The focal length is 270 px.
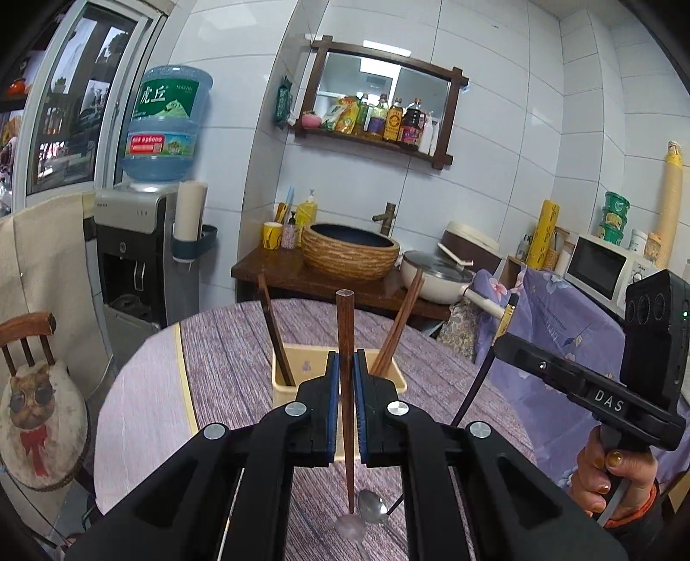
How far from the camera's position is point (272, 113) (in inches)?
31.62

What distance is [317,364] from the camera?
311mm

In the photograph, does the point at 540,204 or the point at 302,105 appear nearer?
the point at 302,105

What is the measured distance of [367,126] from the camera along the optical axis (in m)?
1.003

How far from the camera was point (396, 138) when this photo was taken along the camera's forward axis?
3.313 ft

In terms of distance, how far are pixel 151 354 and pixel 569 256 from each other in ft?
5.040

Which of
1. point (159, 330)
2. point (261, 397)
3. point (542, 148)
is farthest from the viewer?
point (542, 148)

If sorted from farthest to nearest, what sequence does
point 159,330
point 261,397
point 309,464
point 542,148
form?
1. point 542,148
2. point 159,330
3. point 261,397
4. point 309,464

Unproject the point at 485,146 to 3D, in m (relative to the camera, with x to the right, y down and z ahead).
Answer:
(0.715, -0.730, 1.072)

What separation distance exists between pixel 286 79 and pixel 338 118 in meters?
0.294

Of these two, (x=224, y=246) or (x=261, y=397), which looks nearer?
(x=261, y=397)

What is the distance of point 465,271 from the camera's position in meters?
0.946

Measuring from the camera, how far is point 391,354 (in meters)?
0.313

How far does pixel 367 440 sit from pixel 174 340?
51.4cm

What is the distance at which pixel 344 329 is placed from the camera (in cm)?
11.8

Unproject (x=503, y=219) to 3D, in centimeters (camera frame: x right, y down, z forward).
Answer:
(84.9, -38.3, 121.5)

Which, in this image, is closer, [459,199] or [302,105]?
[302,105]

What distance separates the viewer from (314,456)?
64mm

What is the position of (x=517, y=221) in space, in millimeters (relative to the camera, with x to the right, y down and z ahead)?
(957, -380, 1216)

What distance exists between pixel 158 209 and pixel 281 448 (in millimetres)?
750

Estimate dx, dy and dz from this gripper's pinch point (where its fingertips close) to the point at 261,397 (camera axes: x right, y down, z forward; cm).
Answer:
(-13.8, 14.0, 26.2)

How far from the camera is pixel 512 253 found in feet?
4.216

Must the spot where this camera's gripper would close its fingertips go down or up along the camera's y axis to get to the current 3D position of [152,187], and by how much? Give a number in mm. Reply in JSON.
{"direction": "up", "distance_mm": 345}

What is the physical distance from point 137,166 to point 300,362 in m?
0.776

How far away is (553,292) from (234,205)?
1.328 metres

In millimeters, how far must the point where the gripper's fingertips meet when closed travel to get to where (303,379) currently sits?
204

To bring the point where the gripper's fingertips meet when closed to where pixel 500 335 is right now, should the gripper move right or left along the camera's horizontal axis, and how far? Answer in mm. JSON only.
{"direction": "right", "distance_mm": 109}
